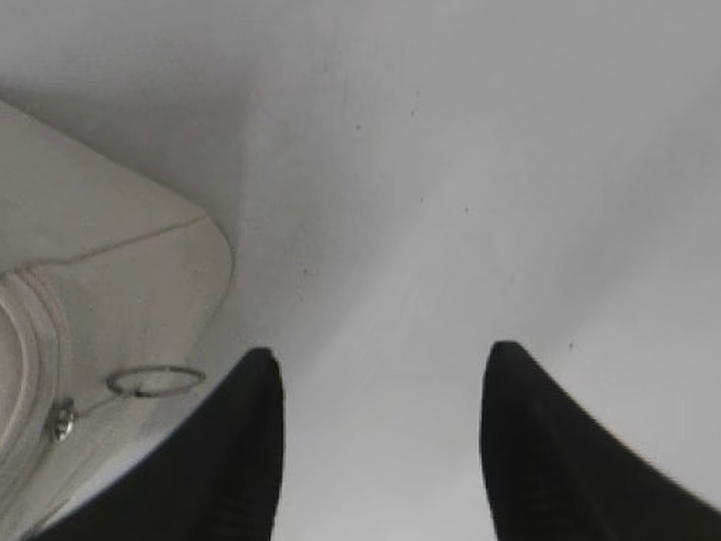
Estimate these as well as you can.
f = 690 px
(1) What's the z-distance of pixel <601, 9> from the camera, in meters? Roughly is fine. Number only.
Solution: 0.28
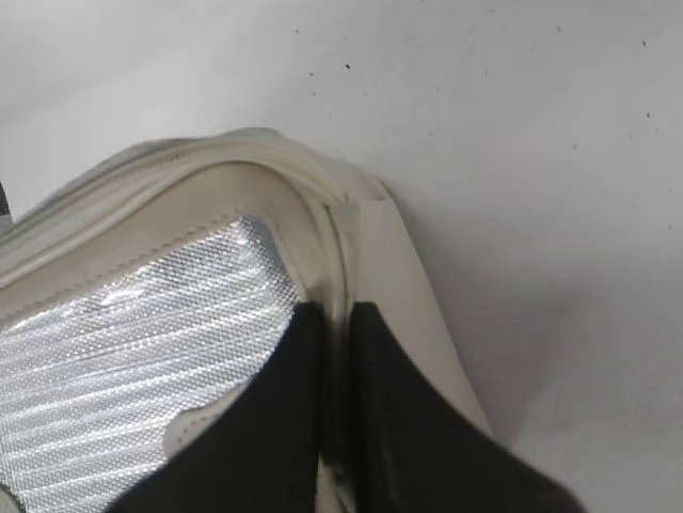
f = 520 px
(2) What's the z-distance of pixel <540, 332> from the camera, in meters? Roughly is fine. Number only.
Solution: 0.25
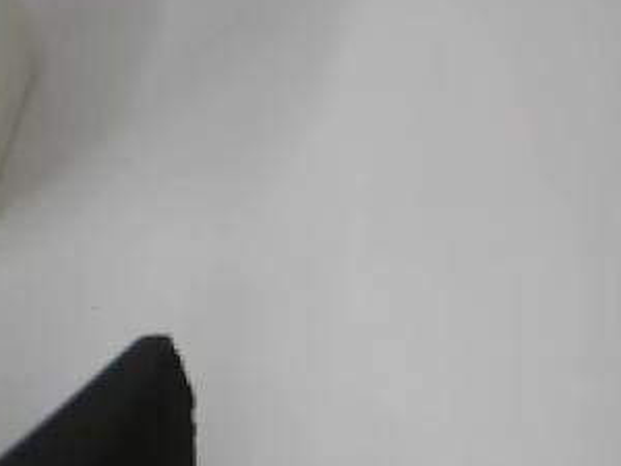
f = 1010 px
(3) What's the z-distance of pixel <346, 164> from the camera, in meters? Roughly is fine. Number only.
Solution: 0.42
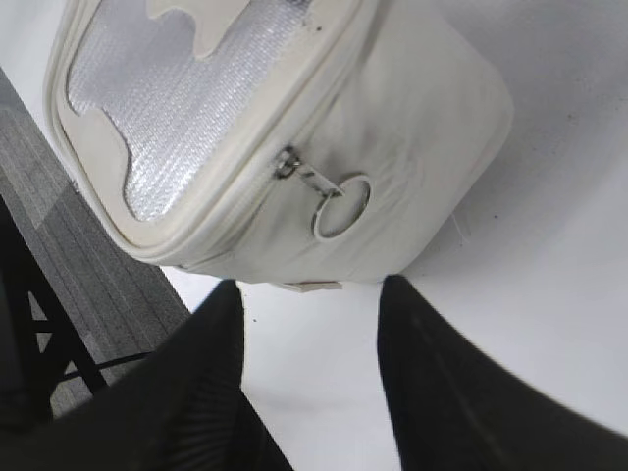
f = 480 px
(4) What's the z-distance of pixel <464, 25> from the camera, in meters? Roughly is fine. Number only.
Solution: 0.29
